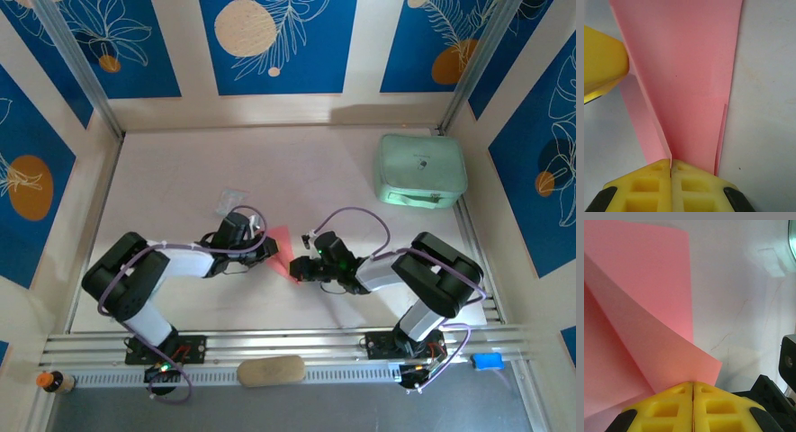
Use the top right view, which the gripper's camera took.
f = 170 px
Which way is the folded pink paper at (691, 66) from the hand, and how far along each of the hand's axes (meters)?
0.011 to the right / 0.049 up / 0.027 forward

